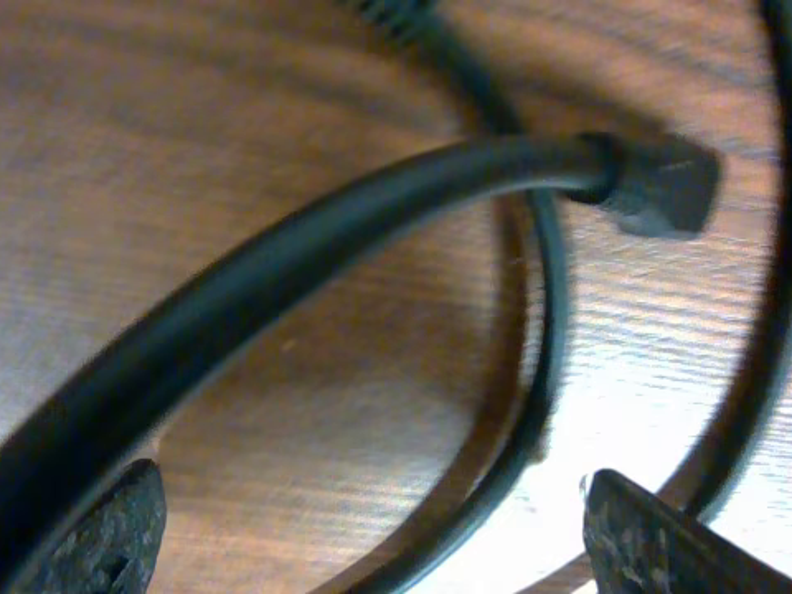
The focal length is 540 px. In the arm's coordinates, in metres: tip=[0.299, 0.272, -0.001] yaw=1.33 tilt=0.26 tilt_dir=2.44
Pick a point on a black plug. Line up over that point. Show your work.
Black plug: pixel (657, 197)
Where the gripper would land: (373, 462)
Gap right in the picture ≈ 0.049 m
Gap up in the picture ≈ 0.052 m
Picture right, in the arm's axes = (cos(yaw), sin(yaw)) = (cos(1.33), sin(1.33)) = (0.238, 0.971)
Picture up, in the arm's axes = (-sin(yaw), cos(yaw)) = (-0.971, 0.238)
Move = gap right × picture right + gap up × picture up = 0.049 × (0.238, 0.971) + 0.052 × (-0.971, 0.238) = (-0.039, 0.060) m
Goal = tip + move = (0.299, 0.272) + (-0.039, 0.060) = (0.260, 0.332) m
Distance to move = √((-0.039)² + 0.060²) = 0.072 m
Lined up to begin with (within 0.02 m)? 0.072 ≥ 0.02, so no
